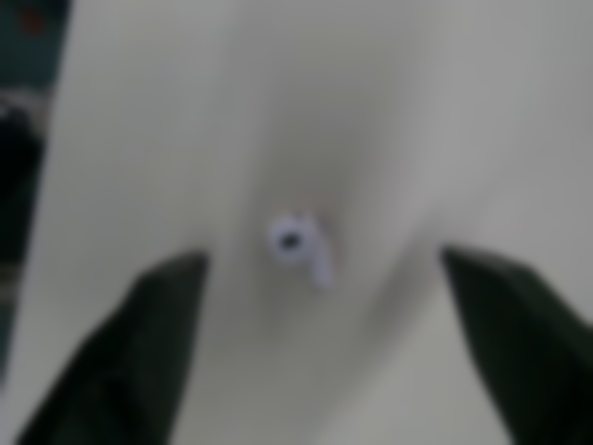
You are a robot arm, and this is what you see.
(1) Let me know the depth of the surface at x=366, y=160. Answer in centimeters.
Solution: 11.3 centimetres.
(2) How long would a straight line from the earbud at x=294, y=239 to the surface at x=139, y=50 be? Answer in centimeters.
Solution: 7.3 centimetres.
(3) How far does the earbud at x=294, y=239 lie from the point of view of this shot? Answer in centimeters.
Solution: 12.1 centimetres.
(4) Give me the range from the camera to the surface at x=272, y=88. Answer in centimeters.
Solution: 10.6 centimetres.
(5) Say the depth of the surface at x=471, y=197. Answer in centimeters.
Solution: 12.0 centimetres.
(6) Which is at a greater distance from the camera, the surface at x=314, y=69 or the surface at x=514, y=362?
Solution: The surface at x=314, y=69.
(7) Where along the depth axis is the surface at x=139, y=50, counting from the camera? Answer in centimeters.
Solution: 10.2 centimetres.
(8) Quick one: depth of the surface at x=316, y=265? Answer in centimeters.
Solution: 12.5 centimetres.
